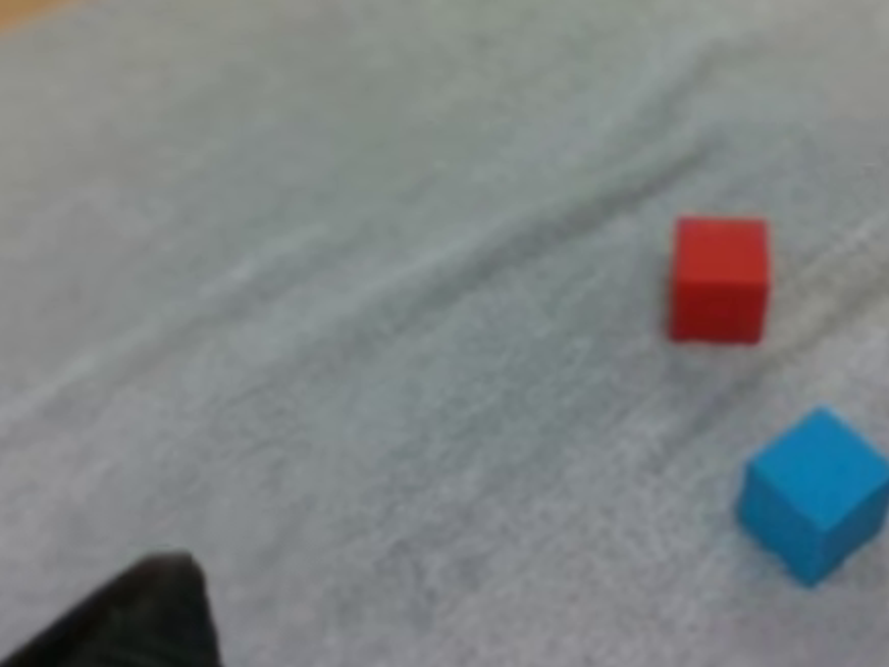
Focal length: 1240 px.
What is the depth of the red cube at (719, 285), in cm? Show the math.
Actual size ≈ 5.7 cm
Opposite edges: (717, 343), (723, 217)
Size in pixels = √((723 - 717)² + (343 - 217)²) = 126 px
Depth = focal length × actual size / size in pixels = 1240 × 5.7 / 126 = 56.1 cm
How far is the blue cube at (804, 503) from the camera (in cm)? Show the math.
Actual size ≈ 5.9 cm
Opposite edges: (762, 546), (867, 441)
Size in pixels = √((867 - 762)² + (546 - 441)²) = 148 px
Depth = focal length × actual size / size in pixels = 1240 × 5.9 / 148 = 49.4 cm
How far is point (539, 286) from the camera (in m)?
0.597
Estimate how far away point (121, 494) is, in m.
0.509
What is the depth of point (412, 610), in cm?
47.2
